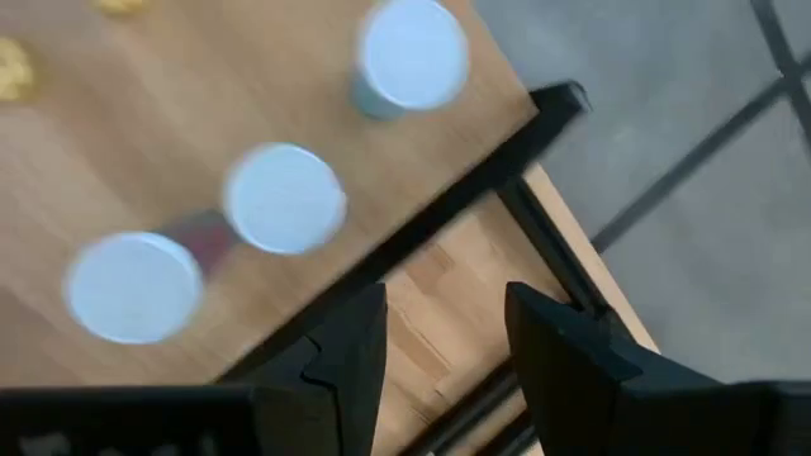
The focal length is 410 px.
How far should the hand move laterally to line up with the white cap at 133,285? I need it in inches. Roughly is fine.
left: 3 inches
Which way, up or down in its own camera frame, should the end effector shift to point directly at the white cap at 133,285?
up
